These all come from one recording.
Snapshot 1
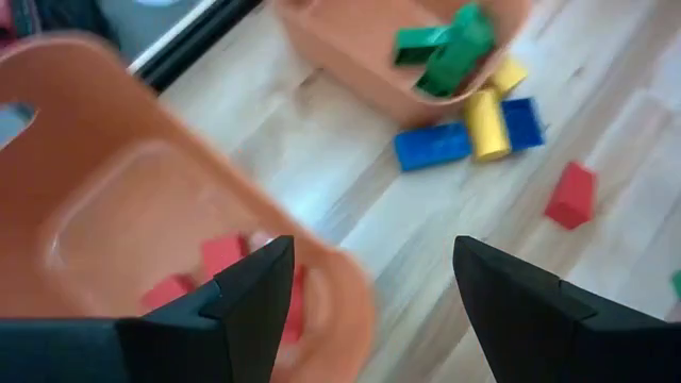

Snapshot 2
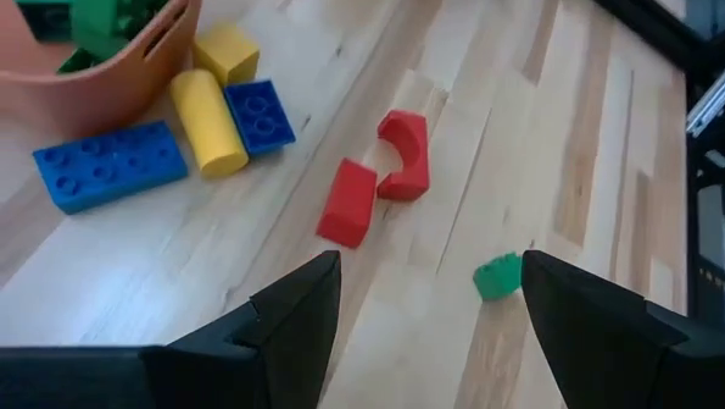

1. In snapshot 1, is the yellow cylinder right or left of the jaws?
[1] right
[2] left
1
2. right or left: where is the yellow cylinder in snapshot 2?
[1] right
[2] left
2
